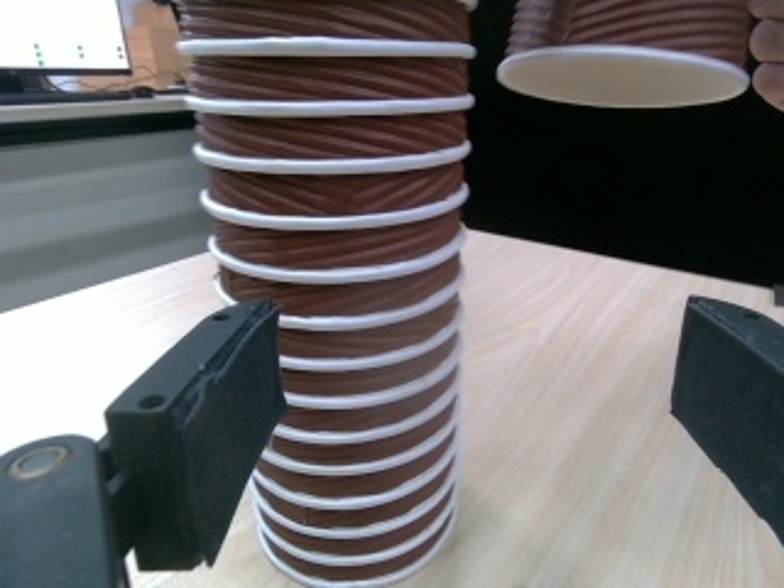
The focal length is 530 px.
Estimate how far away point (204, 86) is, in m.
0.143
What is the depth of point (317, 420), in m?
0.172
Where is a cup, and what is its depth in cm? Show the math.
Location: (623, 55)
Endpoints: (508, 53), (746, 53)
Size in the image = 746 - 508 = 238 px
Physical size ~ 7.5 cm
Depth = focal length * physical size / size in the image = 530 * 7.5 / 238 = 16.7 cm
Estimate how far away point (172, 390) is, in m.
0.068
